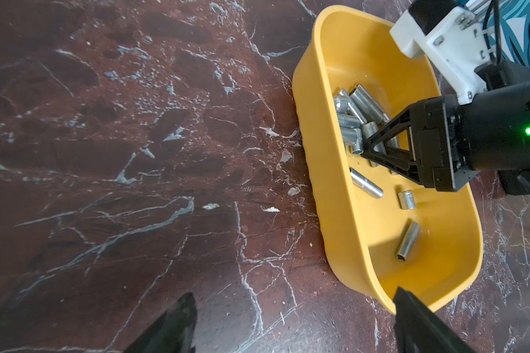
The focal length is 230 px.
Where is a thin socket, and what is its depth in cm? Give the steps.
Location: (412, 234)
Edges: (399, 260), (417, 223)
Span in pixels = √((417 - 399)² + (260 - 223)²) = 41 px
Physical span ≈ 4.8 cm
Distance from the camera = focal length · physical span / span in pixels = 230 · 4.8 / 41 = 26.9 cm
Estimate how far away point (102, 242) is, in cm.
13.9
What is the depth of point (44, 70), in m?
0.145
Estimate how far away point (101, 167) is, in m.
0.147
